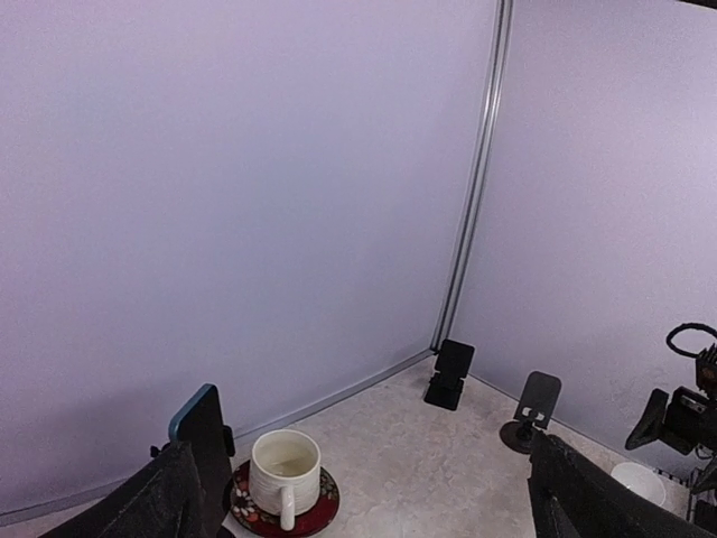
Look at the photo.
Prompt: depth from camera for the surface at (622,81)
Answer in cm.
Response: Somewhere near 61.2 cm.

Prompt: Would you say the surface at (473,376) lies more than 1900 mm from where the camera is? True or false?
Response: False

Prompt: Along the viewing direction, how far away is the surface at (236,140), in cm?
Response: It's roughly 45.6 cm from the lens.

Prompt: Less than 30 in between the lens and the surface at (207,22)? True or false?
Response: True

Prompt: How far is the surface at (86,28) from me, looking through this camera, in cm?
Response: Somewhere near 27.8 cm.

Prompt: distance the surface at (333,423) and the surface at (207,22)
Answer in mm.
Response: Around 650 mm, point to point.

